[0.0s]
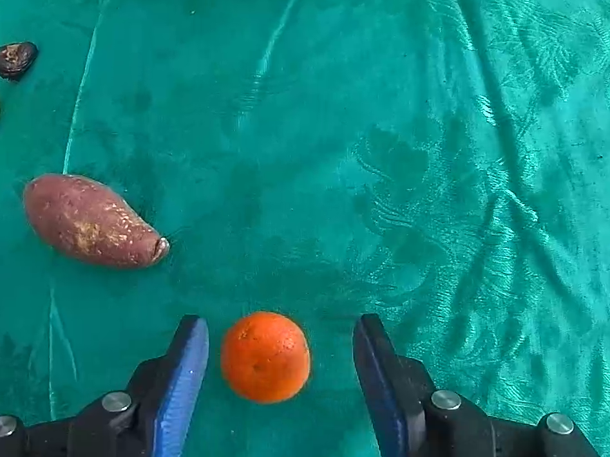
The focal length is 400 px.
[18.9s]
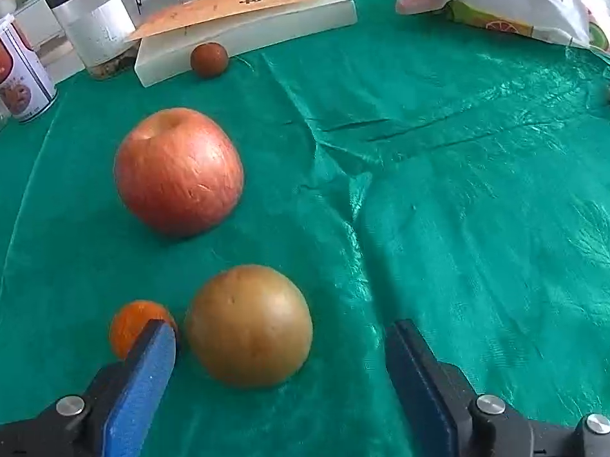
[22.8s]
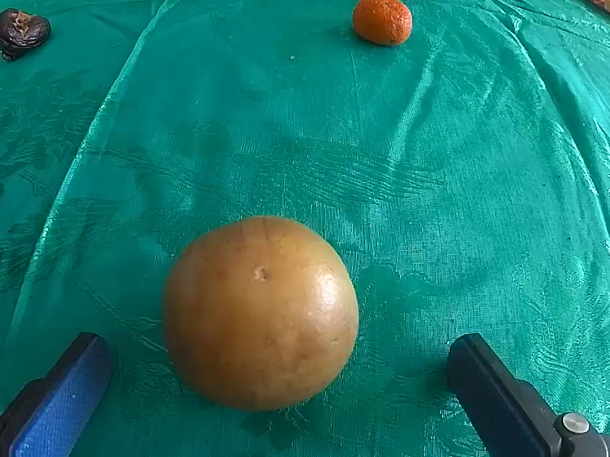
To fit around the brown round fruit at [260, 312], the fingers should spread 4.3 cm.
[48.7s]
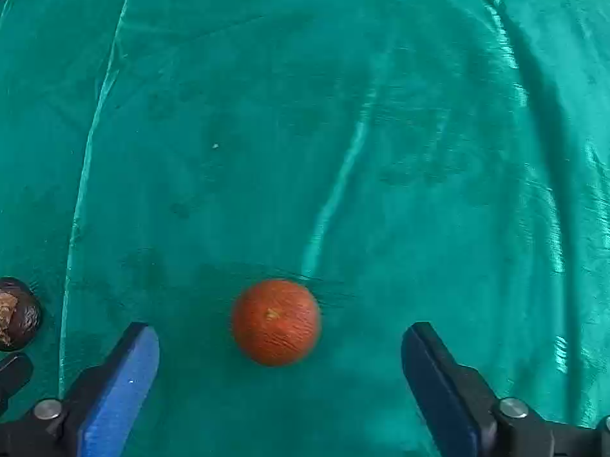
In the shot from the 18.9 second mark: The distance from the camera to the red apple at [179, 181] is 17.9 cm.
